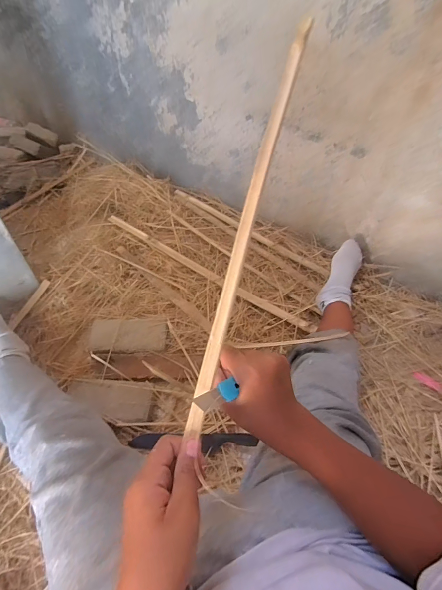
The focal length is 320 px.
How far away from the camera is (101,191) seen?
124.4 cm

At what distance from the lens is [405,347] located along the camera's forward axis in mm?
925

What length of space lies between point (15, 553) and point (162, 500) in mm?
600

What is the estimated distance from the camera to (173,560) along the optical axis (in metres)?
0.246

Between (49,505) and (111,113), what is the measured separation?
134.7 centimetres

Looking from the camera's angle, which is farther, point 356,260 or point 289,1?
point 356,260

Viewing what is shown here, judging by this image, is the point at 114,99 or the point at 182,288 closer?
the point at 182,288

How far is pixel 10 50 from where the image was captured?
1377 millimetres

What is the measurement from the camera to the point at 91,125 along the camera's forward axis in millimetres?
1412

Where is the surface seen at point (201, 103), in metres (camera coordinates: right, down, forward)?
(-0.064, -0.622, 1.047)

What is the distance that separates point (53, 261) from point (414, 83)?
3.721ft

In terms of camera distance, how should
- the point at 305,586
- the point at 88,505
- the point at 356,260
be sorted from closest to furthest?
the point at 305,586, the point at 88,505, the point at 356,260

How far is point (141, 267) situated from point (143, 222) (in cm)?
23.5

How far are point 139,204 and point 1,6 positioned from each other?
0.971 meters

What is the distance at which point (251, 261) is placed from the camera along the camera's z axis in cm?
108.8

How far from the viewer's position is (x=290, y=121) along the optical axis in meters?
0.940

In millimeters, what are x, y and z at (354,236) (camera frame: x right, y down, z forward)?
(434, -190, 1043)

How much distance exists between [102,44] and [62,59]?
26.0 centimetres

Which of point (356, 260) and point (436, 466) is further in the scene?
point (356, 260)

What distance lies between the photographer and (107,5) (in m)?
1.007

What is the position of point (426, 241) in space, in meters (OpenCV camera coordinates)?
(0.598, -0.155, 0.933)

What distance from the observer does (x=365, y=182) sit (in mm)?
923

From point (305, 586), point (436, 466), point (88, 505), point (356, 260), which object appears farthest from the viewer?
point (356, 260)
